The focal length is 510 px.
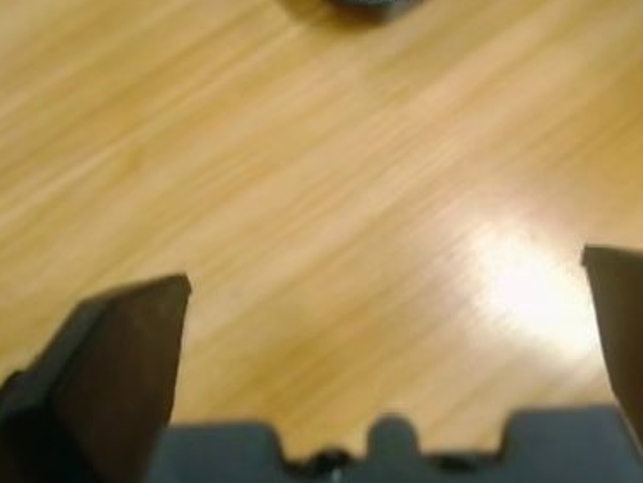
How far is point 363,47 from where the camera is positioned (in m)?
0.26

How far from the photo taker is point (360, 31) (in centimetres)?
25.9

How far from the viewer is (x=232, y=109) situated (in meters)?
0.25

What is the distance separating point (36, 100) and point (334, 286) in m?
0.15

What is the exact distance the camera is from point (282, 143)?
0.816ft

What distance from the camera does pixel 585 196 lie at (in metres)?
0.25

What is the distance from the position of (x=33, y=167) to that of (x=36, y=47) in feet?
0.18

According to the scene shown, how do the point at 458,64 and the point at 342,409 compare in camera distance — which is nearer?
the point at 342,409

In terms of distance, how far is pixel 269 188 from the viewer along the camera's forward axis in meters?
0.24

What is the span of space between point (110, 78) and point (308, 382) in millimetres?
162

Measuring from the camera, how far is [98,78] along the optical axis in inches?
9.88

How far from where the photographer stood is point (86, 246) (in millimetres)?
238

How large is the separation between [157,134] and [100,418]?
0.602 feet

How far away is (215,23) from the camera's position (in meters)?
0.26

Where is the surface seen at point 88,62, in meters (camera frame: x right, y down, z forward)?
(-0.102, -0.078, 0.252)

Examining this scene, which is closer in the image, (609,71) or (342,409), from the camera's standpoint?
(342,409)

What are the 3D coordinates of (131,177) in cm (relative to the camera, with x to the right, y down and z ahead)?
(-8.3, -2.7, 24.4)

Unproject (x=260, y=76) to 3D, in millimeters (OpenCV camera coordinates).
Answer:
(-27, -75, 254)

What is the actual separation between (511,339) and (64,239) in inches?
8.20

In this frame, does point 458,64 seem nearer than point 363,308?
No

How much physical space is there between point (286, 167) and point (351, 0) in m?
0.08
